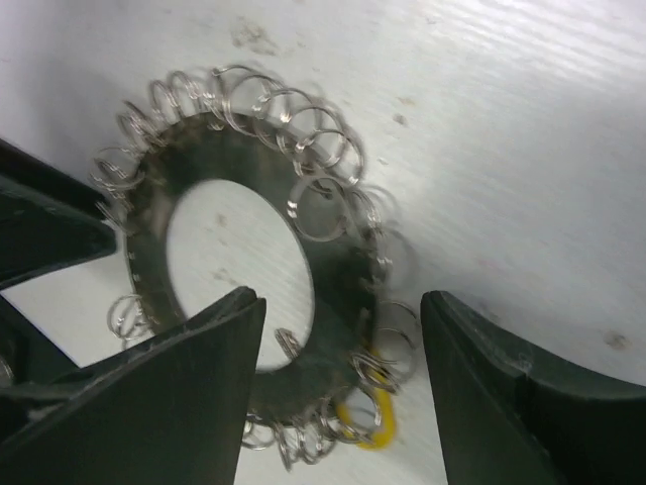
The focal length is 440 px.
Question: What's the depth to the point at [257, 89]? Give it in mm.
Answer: 165 mm

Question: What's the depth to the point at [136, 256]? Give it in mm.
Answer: 226 mm

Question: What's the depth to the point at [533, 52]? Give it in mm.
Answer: 117 mm

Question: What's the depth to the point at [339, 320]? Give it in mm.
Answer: 172 mm

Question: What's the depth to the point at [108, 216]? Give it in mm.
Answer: 226 mm

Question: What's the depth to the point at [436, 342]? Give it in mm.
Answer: 121 mm

